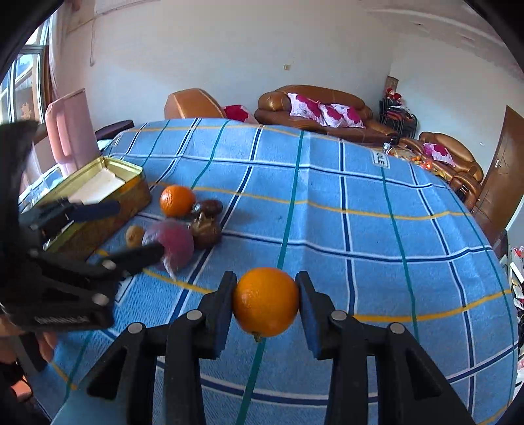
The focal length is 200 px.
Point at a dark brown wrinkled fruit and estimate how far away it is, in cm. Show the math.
Position in the image: (206, 232)
Edge pixels: (200, 213), (210, 247)
Size in the image = sqrt((210 - 200)^2 + (247 - 213)^2) = 35 px
Actual size: about 3.8 cm
Distance = focal length * actual size / size in the image = 200 * 3.8 / 35 = 21.7 cm
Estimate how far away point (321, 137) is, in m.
0.341
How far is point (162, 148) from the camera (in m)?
0.366
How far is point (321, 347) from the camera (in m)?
0.062
